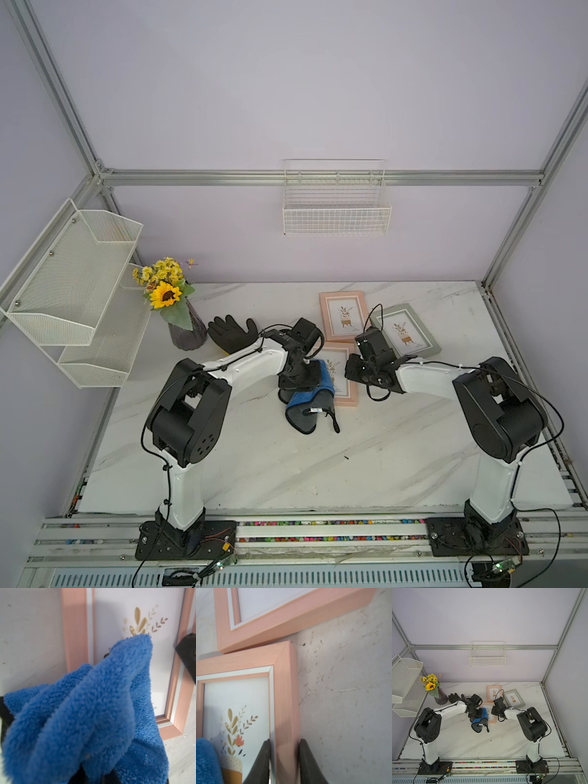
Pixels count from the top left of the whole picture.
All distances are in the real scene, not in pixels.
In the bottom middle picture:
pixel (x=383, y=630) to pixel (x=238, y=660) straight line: 12 cm.
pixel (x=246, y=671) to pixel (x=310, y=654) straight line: 6 cm.
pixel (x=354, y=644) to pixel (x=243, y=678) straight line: 11 cm.
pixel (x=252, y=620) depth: 10 cm.
